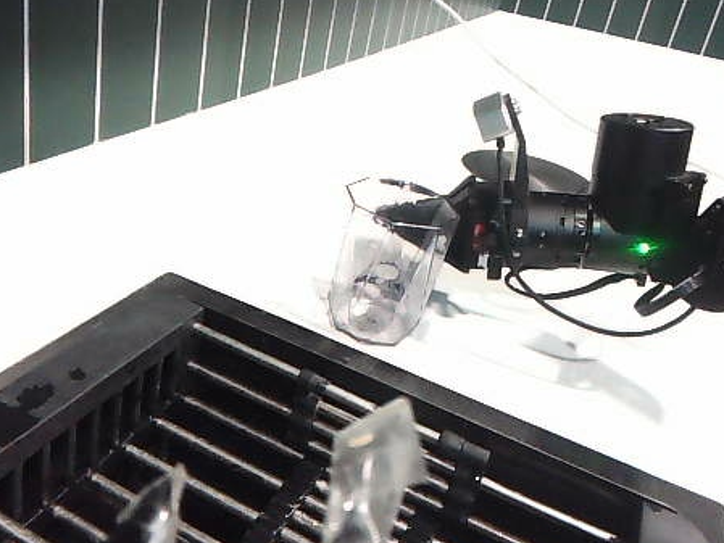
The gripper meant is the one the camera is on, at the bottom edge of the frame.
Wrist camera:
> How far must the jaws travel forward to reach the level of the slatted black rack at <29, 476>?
8.5 inches.
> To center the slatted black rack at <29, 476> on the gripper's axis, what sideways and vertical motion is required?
5.8 inches to the left, then 9.2 inches down.
